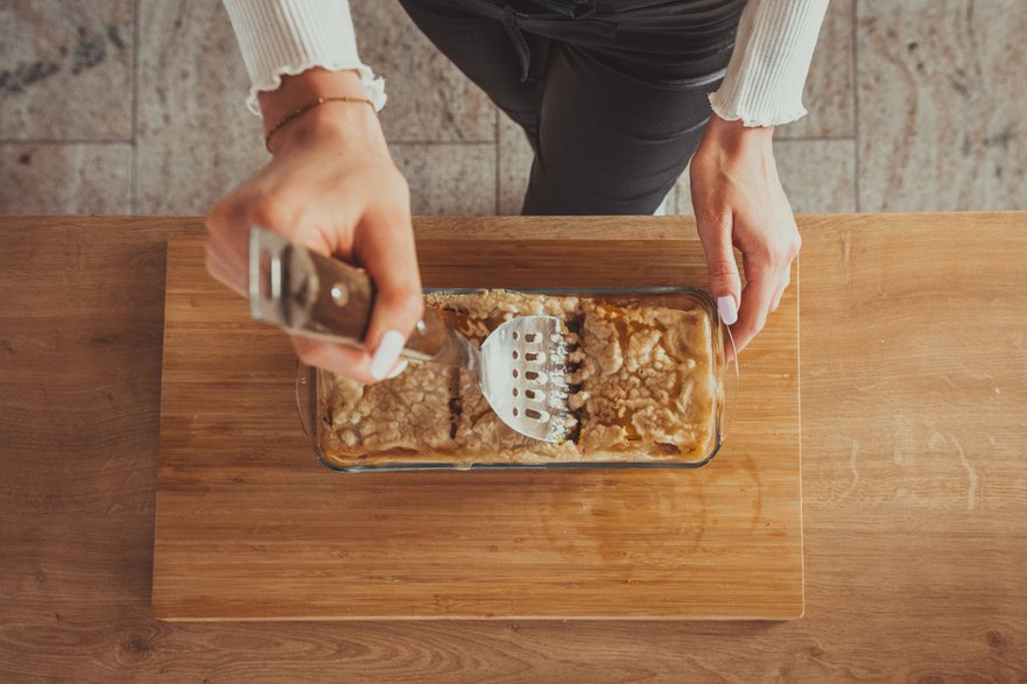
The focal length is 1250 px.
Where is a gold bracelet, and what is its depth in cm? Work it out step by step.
Pixel: (307, 110)
Edges: (264, 136), (366, 98)
Apparent size = sqrt((366 - 264)**2 + (136 - 98)**2) = 109 px
True size ~ 6.2 cm
Distance from the camera = focal length * true size / apparent size = 1250 * 6.2 / 109 = 71.1 cm
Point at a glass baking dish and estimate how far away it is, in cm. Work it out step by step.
Pixel: (625, 458)
Edges: (310, 441), (737, 367)
Apparent size = sqrt((737 - 310)**2 + (441 - 367)**2) = 433 px
True size ~ 29.0 cm
Distance from the camera = focal length * true size / apparent size = 1250 * 29.0 / 433 = 83.7 cm
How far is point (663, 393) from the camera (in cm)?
82.4
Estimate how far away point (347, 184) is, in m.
0.686
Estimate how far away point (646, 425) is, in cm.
81.9
